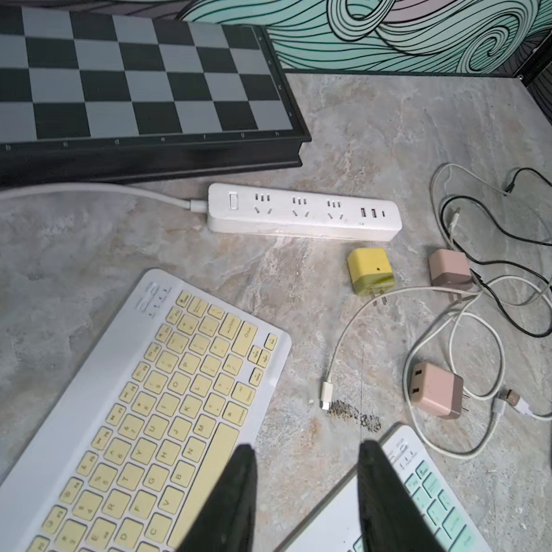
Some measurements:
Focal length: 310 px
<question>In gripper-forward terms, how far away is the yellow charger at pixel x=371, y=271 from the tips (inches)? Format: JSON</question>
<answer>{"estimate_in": 9.5}</answer>
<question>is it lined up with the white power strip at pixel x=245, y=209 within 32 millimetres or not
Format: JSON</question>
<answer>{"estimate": false}</answer>
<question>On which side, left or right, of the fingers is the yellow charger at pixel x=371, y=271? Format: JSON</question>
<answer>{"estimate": "right"}</answer>
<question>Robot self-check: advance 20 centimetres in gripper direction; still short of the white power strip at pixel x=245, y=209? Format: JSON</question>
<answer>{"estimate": true}</answer>
